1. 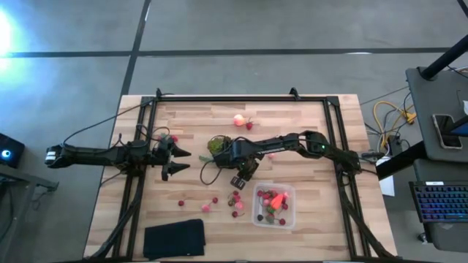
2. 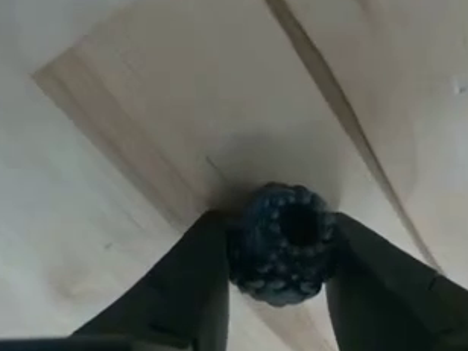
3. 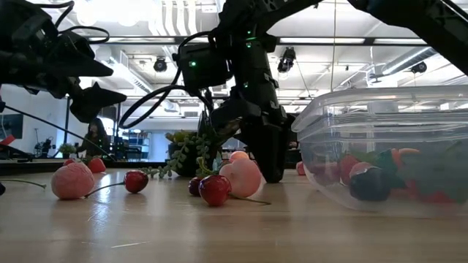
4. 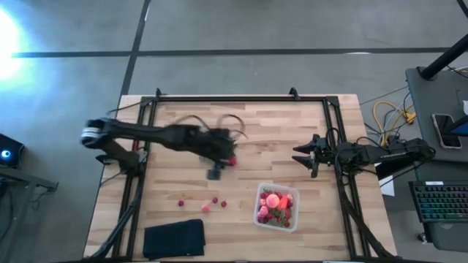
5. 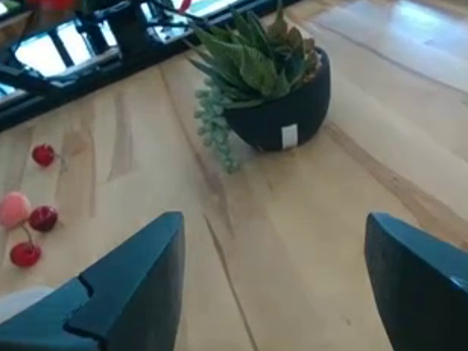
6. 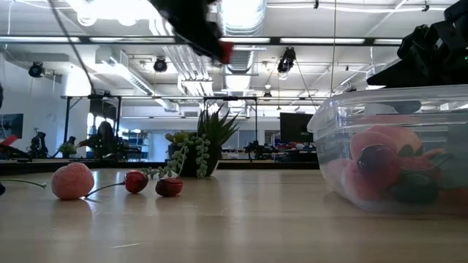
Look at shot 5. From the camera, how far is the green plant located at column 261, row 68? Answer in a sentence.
That's 354 mm.

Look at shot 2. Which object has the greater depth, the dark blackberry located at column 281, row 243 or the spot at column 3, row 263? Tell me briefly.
The spot at column 3, row 263, by depth.

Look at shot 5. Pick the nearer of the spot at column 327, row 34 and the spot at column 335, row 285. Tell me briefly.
Looks like the spot at column 335, row 285.

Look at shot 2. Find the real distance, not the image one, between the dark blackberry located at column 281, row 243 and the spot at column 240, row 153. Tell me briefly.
Around 22 mm.

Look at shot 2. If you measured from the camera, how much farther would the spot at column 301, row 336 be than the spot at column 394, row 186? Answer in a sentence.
That's about 28 mm.

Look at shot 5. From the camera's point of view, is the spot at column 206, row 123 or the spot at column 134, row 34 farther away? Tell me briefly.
Farther: the spot at column 134, row 34

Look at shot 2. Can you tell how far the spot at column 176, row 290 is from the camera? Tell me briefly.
Approximately 70 mm.

